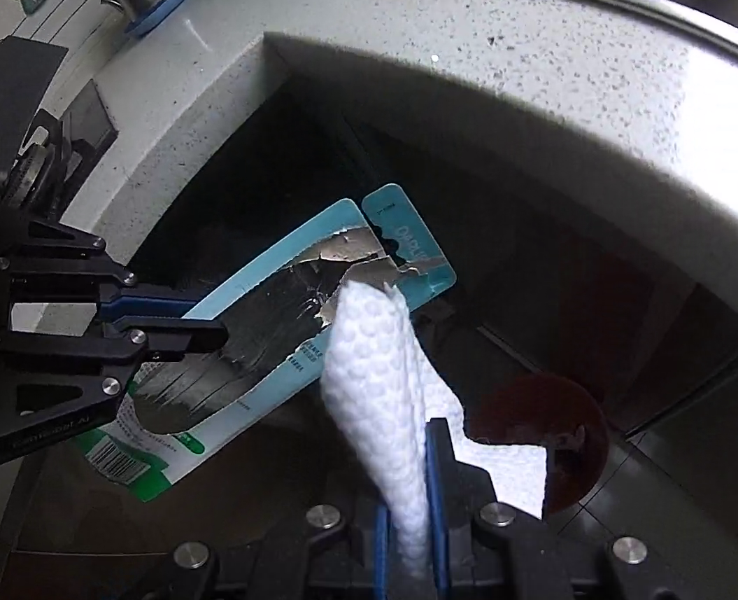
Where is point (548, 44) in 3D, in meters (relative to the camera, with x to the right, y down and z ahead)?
(0.089, -0.135, 0.176)

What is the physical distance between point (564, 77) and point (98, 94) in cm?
53.0

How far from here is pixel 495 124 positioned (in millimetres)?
197

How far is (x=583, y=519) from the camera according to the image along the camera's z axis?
2.217 feet

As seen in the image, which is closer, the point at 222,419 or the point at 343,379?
the point at 343,379

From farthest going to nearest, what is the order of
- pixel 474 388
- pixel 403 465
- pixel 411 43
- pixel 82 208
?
pixel 474 388 > pixel 82 208 > pixel 411 43 > pixel 403 465

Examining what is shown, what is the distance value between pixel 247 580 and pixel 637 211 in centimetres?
19.6

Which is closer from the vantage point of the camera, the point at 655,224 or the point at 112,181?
the point at 655,224

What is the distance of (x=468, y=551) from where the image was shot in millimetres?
65

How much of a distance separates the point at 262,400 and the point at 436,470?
10.7 centimetres

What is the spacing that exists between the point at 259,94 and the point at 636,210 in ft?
0.848

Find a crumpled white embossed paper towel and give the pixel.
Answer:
(394, 404)

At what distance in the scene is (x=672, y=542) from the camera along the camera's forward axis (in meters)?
0.579

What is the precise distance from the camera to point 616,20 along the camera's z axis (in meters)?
0.165

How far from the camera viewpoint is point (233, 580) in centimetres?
6.0

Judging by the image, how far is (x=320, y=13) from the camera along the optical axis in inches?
10.66

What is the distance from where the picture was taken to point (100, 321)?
14.6 cm

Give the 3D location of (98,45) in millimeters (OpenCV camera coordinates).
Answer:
(-486, -451, 532)
